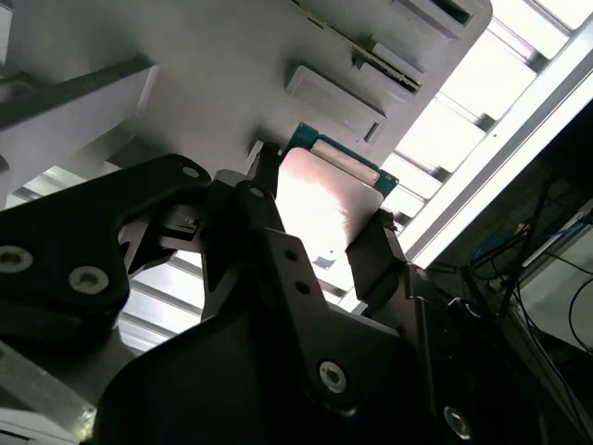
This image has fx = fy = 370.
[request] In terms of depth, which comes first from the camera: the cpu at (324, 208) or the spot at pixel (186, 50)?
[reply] The cpu at (324, 208)
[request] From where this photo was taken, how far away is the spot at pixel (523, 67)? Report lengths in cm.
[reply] 20.3 centimeters
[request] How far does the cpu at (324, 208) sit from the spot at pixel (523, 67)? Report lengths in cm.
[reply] 15.4 centimeters
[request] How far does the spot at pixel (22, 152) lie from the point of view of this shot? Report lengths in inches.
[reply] 4.7 inches
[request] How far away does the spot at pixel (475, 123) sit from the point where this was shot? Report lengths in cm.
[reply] 22.1 centimeters
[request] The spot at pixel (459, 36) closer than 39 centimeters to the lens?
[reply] Yes
